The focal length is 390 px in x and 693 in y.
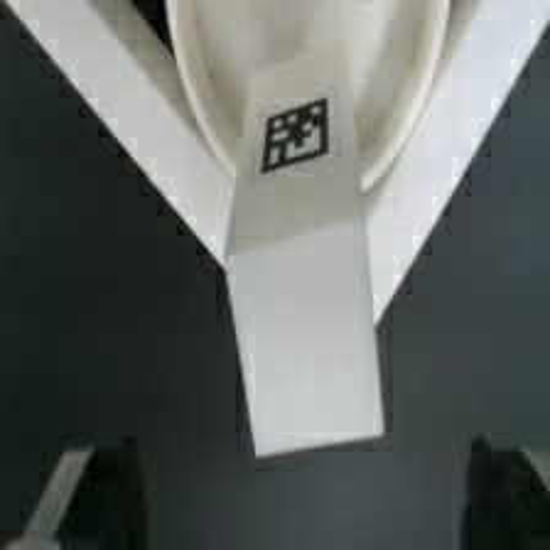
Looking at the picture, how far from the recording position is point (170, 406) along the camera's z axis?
224 mm

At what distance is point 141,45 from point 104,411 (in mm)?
130

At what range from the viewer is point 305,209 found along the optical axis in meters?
0.097

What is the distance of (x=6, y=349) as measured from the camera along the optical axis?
8.92 inches

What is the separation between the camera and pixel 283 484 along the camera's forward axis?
0.229 metres

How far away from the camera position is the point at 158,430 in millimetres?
229

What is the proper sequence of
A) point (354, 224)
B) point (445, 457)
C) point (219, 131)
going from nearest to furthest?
1. point (354, 224)
2. point (219, 131)
3. point (445, 457)

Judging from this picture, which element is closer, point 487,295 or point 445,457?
point 487,295

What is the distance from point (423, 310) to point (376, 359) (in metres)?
0.106

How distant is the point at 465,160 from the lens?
144 mm

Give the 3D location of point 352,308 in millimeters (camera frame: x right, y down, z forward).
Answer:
(18, 5, 96)

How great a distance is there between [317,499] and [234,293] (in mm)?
153

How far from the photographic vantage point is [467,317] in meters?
0.192

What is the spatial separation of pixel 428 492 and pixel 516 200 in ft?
0.330

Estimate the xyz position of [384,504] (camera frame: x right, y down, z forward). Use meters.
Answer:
(0.061, 0.076, 0.224)

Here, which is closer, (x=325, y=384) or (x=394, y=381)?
(x=325, y=384)

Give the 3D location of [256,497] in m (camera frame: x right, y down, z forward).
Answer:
(-0.013, 0.077, 0.233)

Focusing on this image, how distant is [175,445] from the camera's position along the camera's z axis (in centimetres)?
23.1

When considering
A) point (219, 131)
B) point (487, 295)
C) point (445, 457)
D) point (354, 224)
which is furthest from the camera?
point (445, 457)

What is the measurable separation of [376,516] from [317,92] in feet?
0.518

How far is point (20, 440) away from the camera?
24.2 centimetres

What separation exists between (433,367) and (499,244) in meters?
0.046

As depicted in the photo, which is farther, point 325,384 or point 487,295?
point 487,295
